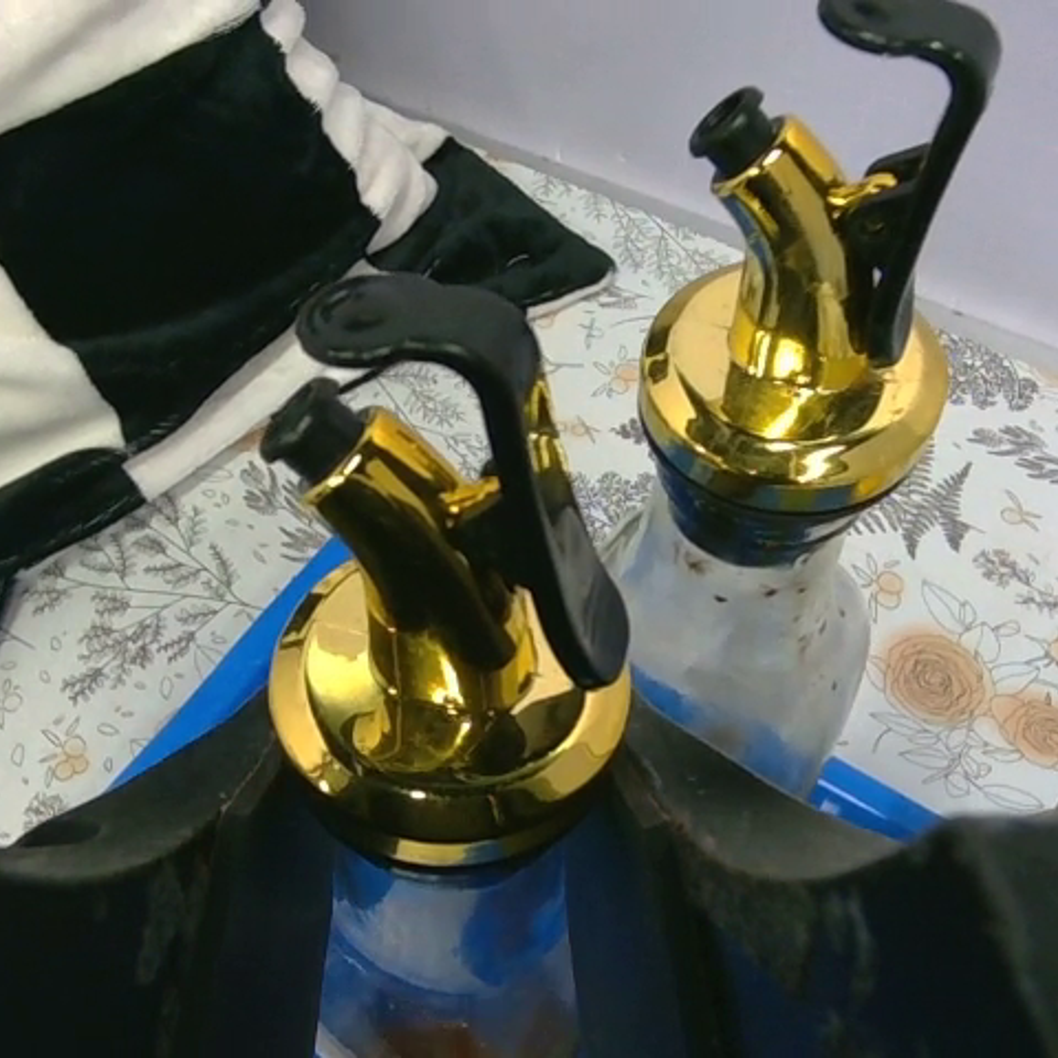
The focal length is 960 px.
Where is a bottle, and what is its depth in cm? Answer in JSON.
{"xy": [448, 666], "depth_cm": 8.5}
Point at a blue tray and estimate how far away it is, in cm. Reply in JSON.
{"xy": [876, 794], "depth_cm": 26.2}
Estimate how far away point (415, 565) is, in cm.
7.6
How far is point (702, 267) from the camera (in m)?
0.502
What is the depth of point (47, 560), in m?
0.428
